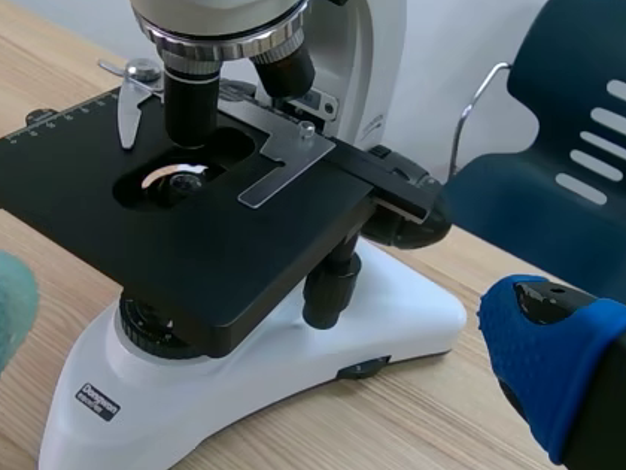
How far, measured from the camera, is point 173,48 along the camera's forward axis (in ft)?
0.693

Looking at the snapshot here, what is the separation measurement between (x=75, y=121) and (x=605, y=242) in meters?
1.088

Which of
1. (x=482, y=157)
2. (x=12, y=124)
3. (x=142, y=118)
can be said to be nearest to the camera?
(x=142, y=118)

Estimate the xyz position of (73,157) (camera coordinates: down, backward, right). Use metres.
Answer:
(-0.033, -0.247, -0.101)

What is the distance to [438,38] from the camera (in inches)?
47.74

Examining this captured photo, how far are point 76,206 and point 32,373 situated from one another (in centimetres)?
19.0

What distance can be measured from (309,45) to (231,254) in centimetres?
13.6

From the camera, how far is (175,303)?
198mm

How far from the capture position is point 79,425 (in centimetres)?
28.9

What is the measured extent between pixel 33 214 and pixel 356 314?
0.220 meters

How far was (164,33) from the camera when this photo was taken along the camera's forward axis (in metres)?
0.208

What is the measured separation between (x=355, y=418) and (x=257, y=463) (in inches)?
2.93

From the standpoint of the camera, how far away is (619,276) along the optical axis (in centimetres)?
105.3

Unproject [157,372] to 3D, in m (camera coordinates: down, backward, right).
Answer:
(0.072, -0.299, -0.082)

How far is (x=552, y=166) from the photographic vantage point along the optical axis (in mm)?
1242

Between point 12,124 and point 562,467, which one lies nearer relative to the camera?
point 562,467

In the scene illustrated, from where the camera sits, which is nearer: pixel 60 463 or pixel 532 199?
pixel 60 463

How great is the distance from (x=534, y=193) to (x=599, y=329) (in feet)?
3.929

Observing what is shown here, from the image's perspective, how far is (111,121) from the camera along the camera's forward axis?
0.271 meters

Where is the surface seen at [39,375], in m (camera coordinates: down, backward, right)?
(0.090, -0.362, -0.175)

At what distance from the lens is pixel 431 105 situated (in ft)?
4.264

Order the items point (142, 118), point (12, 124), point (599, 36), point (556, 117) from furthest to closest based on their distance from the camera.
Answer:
point (556, 117)
point (599, 36)
point (12, 124)
point (142, 118)

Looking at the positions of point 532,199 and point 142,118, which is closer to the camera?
point 142,118
